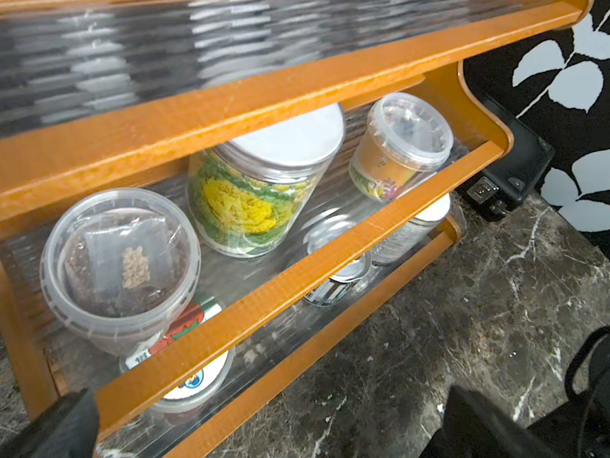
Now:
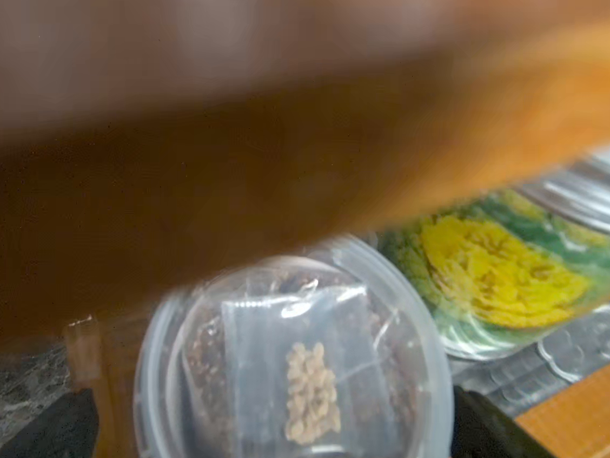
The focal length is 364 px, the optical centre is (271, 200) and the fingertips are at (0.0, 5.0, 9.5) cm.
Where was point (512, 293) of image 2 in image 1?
[244, 214]
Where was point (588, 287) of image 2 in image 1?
[271, 206]
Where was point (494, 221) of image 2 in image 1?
[226, 179]
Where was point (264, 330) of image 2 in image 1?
[110, 244]
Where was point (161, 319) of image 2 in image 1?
[50, 246]
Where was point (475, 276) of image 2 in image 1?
[228, 208]
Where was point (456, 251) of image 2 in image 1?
[217, 196]
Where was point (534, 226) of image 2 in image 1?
[239, 180]
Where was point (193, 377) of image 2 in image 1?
[73, 273]
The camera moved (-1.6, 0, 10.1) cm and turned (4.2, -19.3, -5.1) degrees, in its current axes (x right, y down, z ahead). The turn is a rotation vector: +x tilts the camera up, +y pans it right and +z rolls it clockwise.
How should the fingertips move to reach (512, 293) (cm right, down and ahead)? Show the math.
In image 1: (244, 214)
Lens distortion: small
With the camera's turn undone = (244, 214) rotated by (-4.2, 19.3, 5.1) degrees = (367, 245)
Parallax in x = 367 - 512 = -145 px
Pixels from centre = 367 - 271 = 96 px
Depth = (focal length * move right - pixels from centre * move ahead) / parallax = (364 * (-1.6) - 96 * 10.1) / (-145) = (-582.4 - 969.6) / (-145) = -1552 / (-145) = 10.7 cm
Right of the camera = (x - centre x) * depth / focal length = (512 - 271) * 10.7 / 364 = 7.1 cm
Down from the camera = (y - centre y) * depth / focal length = (293 - 200) * 10.7 / 364 = 2.7 cm
From the fingertips = (right, down, depth) - fingertips = (7.1, 2.7, 10.7) - (0.0, 5.0, 9.5) = (7.1, -2.3, 1.2) cm
If I closed now, would that point be between the fingertips? no
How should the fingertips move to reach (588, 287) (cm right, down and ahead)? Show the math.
In image 1: (271, 206)
Lens distortion: small
With the camera's turn undone = (271, 206) rotated by (-4.2, 19.3, 5.1) degrees = (397, 240)
Parallax in x = 397 - 588 = -191 px
Pixels from centre = 397 - 271 = 126 px
Depth = (focal length * move right - pixels from centre * move ahead) / parallax = (364 * (-1.6) - 126 * 10.1) / (-191) = (-582.4 - 1272.6) / (-191) = -1855 / (-191) = 9.7 cm
Right of the camera = (x - centre x) * depth / focal length = (588 - 271) * 9.7 / 364 = 8.4 cm
Down from the camera = (y - centre y) * depth / focal length = (287 - 200) * 9.7 / 364 = 2.3 cm
From the fingertips = (right, down, depth) - fingertips = (8.4, 2.3, 9.7) - (0.0, 5.0, 9.5) = (8.4, -2.7, 0.2) cm
If I closed now, would that point be between the fingertips? no
